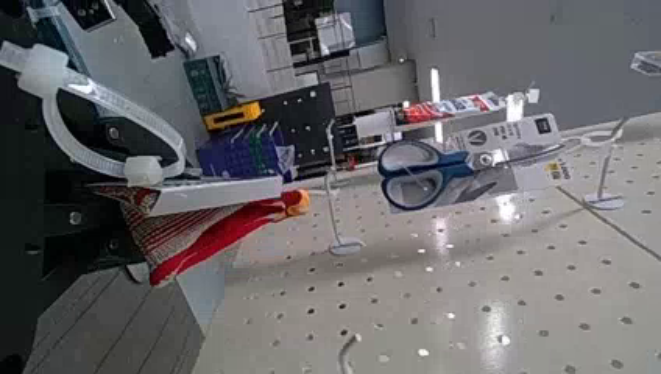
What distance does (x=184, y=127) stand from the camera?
8.275ft

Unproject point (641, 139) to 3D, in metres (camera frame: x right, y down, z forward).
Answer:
(0.434, -0.070, 0.469)

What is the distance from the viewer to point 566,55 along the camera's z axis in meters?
2.247

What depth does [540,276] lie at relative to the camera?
28.8 cm

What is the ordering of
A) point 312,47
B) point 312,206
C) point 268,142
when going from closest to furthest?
point 312,206 → point 268,142 → point 312,47

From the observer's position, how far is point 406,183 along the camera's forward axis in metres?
0.324

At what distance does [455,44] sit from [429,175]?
4.257m

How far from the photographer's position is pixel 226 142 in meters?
2.582

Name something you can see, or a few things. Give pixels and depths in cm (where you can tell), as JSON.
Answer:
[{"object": "gloves", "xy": [195, 234]}, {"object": "scissors", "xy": [429, 172], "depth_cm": 32.0}]

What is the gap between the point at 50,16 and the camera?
19.7 cm

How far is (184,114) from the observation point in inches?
101.19

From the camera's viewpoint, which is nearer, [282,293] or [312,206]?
[282,293]

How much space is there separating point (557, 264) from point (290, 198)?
252 millimetres

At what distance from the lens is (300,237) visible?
0.418 meters

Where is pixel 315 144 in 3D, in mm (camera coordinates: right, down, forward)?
(-162, -448, 3352)

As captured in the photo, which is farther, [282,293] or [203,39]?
[203,39]

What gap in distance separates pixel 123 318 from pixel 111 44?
1.849 m

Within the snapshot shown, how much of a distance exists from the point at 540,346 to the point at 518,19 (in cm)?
321.1
